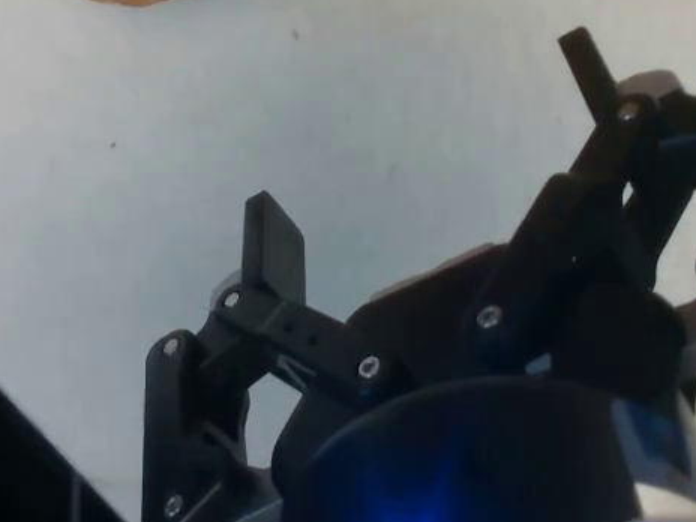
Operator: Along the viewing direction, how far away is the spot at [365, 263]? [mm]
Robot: about 484 millimetres
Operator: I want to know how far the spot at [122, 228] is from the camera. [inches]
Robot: about 19.2 inches
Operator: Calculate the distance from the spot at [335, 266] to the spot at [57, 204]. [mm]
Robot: about 151 millimetres
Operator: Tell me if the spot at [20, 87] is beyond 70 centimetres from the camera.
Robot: no
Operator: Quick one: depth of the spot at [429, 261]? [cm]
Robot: about 47.8 centimetres
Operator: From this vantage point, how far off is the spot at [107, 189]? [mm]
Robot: about 470 millimetres
